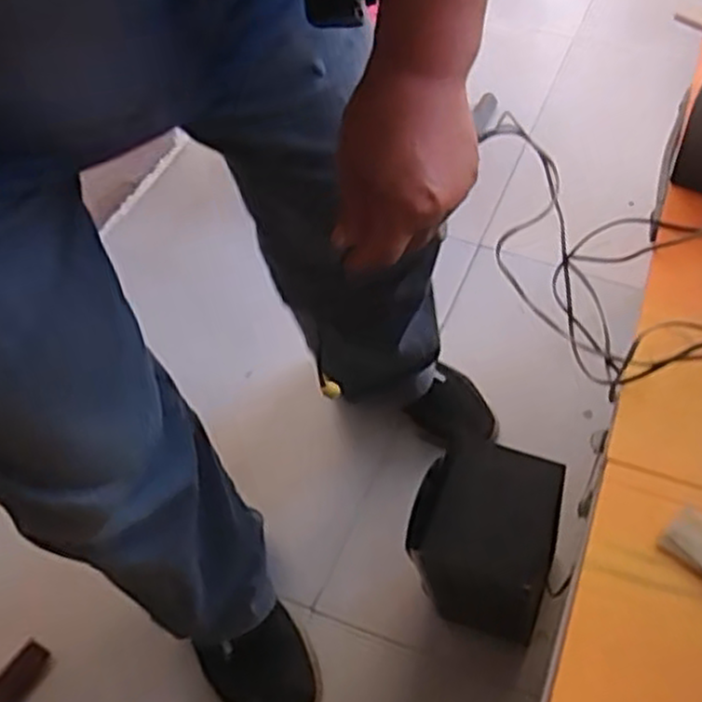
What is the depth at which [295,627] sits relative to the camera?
0.93 m

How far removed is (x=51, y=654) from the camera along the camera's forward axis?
97.3cm

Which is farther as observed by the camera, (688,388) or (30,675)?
(30,675)

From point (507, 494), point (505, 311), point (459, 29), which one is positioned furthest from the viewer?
point (505, 311)

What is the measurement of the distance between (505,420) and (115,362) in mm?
662

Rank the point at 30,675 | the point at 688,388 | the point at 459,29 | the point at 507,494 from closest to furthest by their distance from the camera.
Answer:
the point at 459,29 < the point at 688,388 < the point at 507,494 < the point at 30,675

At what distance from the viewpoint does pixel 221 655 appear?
35.28 inches

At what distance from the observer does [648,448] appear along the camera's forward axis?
1.435ft

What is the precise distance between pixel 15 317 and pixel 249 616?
20.16 inches

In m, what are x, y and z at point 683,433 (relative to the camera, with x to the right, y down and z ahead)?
(0.208, 0.052, 0.440)

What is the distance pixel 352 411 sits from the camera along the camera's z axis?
3.449 ft

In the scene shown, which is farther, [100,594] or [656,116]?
[656,116]

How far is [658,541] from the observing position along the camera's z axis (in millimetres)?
404

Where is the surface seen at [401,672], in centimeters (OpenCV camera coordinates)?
(6.7, 36.5, 90.4)

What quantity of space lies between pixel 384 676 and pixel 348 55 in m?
0.69

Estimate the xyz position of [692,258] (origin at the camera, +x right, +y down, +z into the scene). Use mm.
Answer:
(248, -67, 503)

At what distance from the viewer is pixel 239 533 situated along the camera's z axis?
0.86 m

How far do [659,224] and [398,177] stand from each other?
0.23m

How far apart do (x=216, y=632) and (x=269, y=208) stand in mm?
468

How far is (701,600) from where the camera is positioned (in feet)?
1.26

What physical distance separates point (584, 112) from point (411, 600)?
1.32 m

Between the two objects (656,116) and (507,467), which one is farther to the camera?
(656,116)

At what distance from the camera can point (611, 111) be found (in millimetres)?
1688
